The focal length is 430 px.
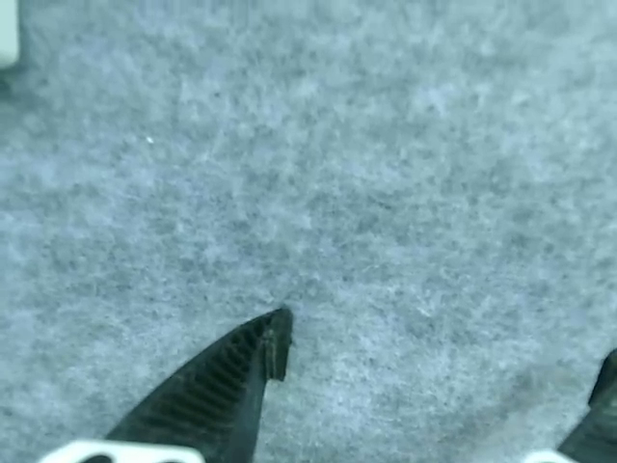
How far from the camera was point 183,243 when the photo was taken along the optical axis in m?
0.107

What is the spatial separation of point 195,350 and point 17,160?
0.208ft

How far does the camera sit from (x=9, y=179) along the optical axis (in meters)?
0.102

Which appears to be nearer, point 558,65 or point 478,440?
point 558,65

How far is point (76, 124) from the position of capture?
9.8cm

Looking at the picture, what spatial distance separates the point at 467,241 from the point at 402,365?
39 mm

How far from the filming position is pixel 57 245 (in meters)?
0.108

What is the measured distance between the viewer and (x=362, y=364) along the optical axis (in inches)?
4.76

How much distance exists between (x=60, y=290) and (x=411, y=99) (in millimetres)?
98

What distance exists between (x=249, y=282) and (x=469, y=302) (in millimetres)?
58

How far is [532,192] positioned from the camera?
0.101 metres

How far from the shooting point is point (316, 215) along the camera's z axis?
0.104 m

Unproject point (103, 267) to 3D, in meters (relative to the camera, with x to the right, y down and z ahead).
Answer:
(-0.054, 0.009, 0.110)

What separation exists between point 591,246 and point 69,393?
0.471 feet

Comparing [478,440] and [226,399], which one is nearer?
[226,399]

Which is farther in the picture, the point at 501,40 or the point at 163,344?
the point at 163,344

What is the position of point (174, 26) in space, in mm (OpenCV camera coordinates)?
(-30, -43, 91)

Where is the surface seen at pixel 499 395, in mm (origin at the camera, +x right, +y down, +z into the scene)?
(51, 46, 123)

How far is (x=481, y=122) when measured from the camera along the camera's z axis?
9.6 centimetres

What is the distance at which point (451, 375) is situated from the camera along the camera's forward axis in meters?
0.120

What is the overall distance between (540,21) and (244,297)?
0.303ft
